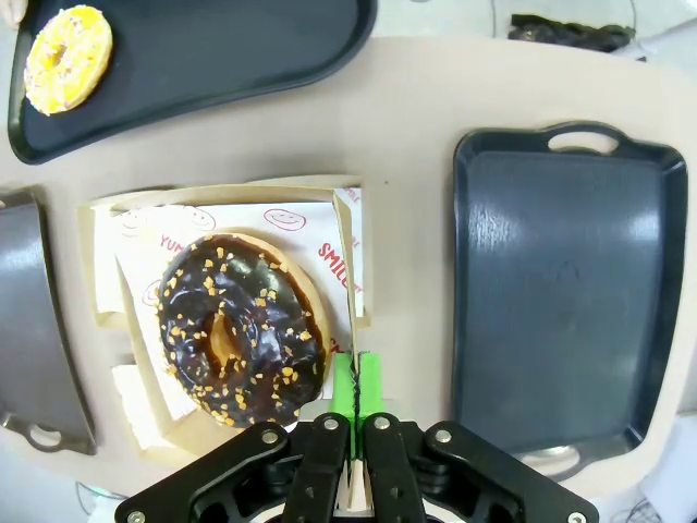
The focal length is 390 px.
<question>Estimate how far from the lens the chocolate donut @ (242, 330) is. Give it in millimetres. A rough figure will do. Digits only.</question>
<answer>144</answer>
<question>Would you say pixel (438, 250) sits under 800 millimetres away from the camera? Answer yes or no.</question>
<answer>Yes</answer>
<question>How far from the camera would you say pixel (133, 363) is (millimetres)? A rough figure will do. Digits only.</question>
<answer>437</answer>
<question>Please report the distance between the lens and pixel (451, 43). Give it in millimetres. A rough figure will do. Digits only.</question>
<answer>338</answer>
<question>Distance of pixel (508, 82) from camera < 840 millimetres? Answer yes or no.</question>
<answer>Yes</answer>
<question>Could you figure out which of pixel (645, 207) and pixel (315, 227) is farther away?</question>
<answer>pixel (645, 207)</answer>
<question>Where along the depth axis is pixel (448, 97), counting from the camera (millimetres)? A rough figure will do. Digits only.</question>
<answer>351</answer>
